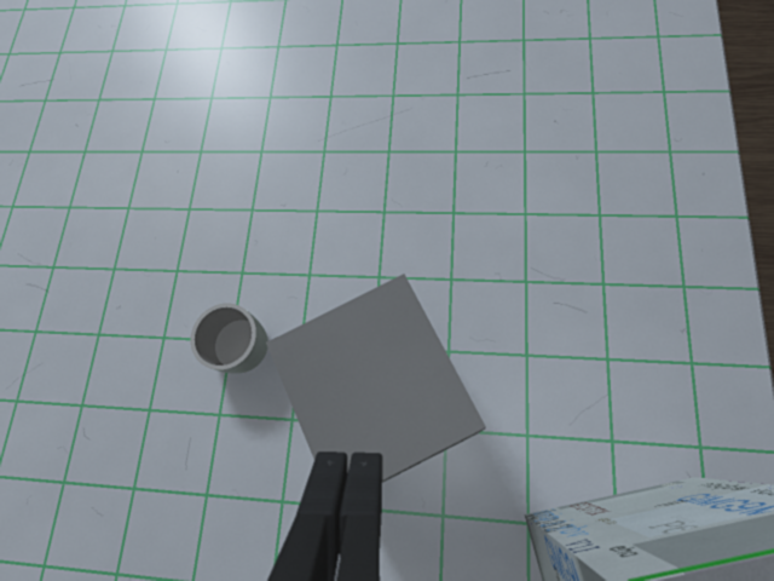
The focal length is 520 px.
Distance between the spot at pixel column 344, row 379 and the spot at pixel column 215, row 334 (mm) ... 95
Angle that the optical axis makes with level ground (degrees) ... 71
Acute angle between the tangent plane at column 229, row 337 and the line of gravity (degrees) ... 90
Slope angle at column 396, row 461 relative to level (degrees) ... 0
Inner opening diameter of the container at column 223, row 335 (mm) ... 28
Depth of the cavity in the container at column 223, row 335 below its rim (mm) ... 20
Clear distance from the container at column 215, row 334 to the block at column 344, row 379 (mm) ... 17
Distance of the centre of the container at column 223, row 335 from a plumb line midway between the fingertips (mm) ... 100
